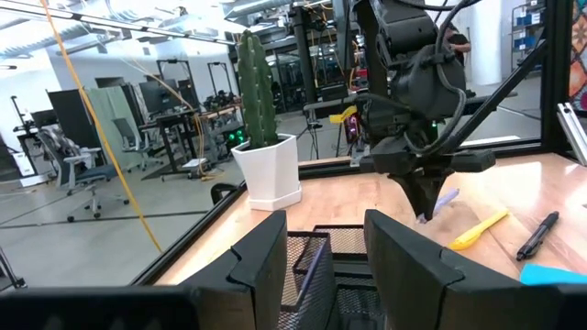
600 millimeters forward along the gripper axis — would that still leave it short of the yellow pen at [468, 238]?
nope
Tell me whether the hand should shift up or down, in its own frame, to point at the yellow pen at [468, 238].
For pointing at the yellow pen at [468, 238], the required vertical shift in gripper coordinates is down.
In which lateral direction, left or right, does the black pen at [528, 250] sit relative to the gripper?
I'd say right.
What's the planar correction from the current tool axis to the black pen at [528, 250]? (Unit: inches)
To center the black pen at [528, 250] on the tool axis, the gripper moves 10.7 inches right and 6.3 inches down.
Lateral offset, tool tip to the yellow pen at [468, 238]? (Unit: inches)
Roughly 8.9 inches right for the yellow pen at [468, 238].
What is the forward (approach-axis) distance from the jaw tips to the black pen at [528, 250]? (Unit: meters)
0.205 meters along the approach axis.
